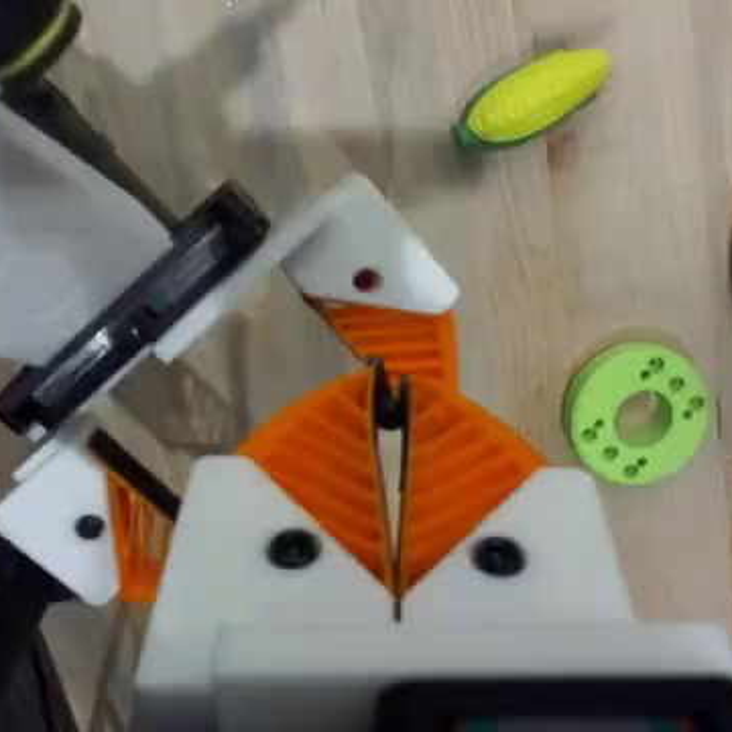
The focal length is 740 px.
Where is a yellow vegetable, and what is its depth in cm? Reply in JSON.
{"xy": [552, 84], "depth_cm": 38.5}
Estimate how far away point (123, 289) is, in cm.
22.1
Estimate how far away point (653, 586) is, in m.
0.507
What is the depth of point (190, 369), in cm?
43.2
